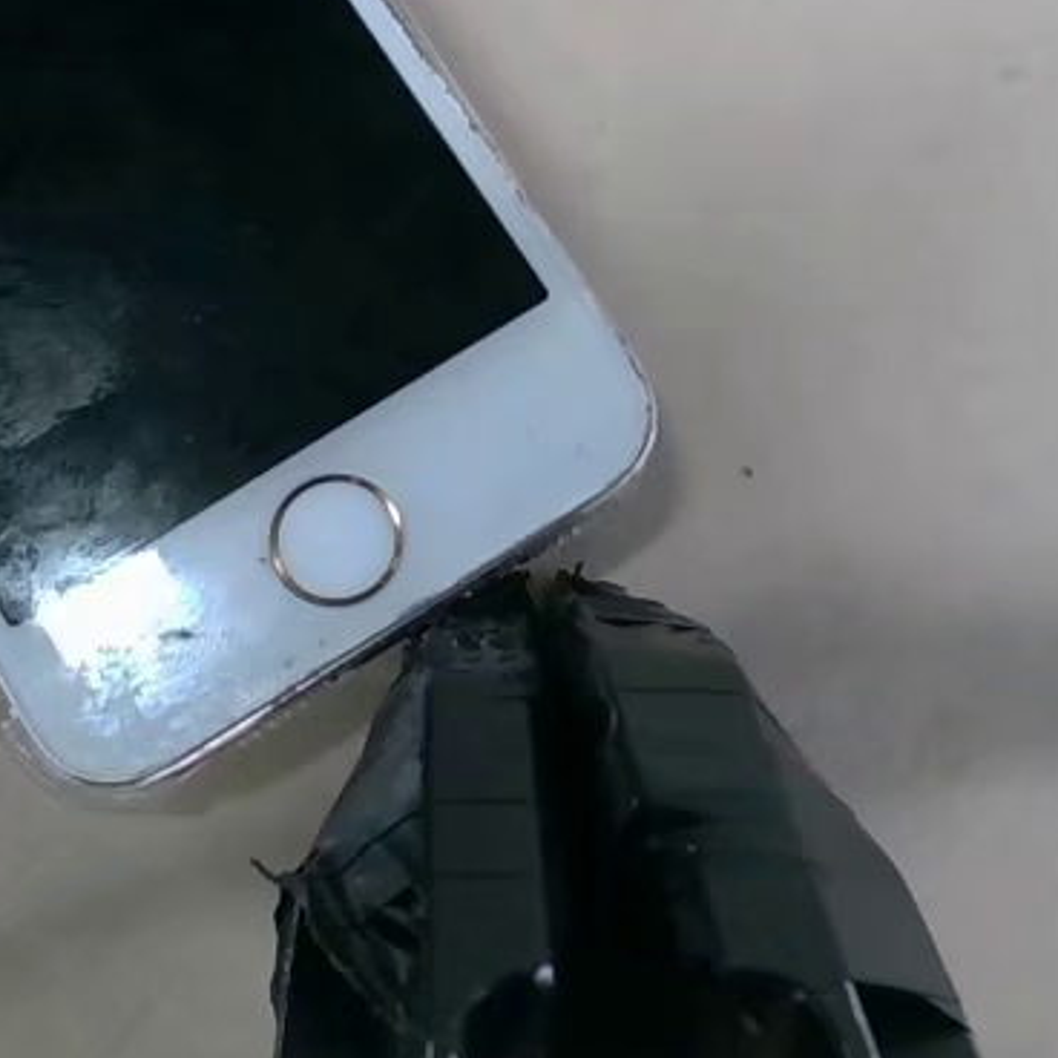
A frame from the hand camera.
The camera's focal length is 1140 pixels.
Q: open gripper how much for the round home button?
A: 0.4 in
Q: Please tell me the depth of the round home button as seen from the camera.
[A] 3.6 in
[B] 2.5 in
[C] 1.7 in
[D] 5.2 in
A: [A]
